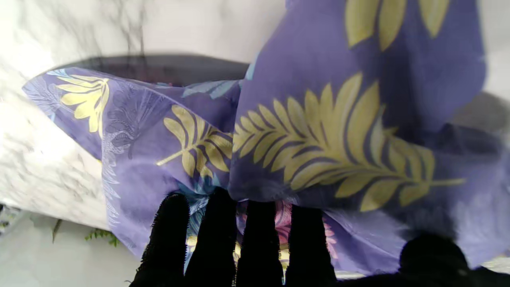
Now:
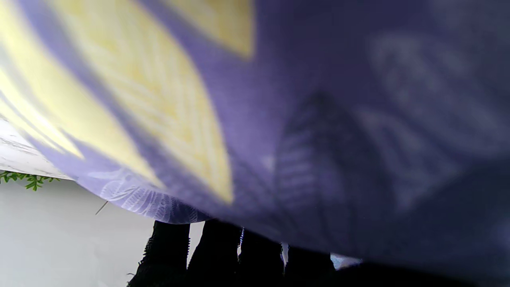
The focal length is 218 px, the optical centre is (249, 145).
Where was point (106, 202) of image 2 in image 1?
hidden
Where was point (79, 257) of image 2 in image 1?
out of view
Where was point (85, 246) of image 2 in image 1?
out of view
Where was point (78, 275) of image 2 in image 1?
out of view
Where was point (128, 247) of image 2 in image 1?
out of view
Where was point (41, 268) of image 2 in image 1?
out of view
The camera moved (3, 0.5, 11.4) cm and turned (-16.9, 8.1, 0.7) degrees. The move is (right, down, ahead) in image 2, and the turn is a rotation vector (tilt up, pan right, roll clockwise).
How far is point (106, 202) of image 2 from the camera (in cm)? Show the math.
Same point in image 1: hidden, so can't triangulate
Depth by eye ≈ 48.9 cm
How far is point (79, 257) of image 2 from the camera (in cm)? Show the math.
Same point in image 1: out of view, so can't triangulate
Depth by eye ≈ 42.2 cm
